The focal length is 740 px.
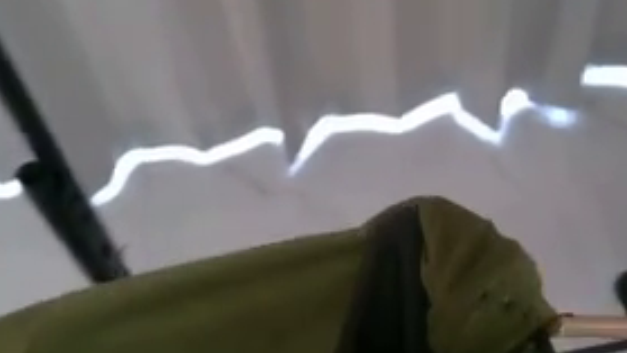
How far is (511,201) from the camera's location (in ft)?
4.58

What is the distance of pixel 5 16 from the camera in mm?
1225

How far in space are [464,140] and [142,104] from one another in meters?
0.65

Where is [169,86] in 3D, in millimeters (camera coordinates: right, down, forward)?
(-264, -166, 1417)

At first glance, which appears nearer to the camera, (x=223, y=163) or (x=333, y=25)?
(x=333, y=25)

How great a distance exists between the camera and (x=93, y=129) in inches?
57.34

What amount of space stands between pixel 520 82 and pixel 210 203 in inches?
26.51

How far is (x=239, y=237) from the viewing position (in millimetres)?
1407

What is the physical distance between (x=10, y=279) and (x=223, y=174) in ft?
1.50

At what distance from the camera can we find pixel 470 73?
4.739ft

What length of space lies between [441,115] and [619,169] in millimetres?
377

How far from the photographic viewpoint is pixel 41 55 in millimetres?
1306

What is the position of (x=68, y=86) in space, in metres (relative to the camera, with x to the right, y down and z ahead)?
(-0.437, -0.159, 1.368)

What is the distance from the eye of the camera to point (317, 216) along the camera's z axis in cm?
141.8

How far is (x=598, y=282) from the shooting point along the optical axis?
126.7cm

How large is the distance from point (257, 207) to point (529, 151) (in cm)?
56.2

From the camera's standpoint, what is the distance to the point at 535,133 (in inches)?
58.90

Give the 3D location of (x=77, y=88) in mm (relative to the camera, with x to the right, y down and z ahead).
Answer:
(-425, -156, 1382)

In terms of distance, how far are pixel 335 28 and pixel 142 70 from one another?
36.3cm
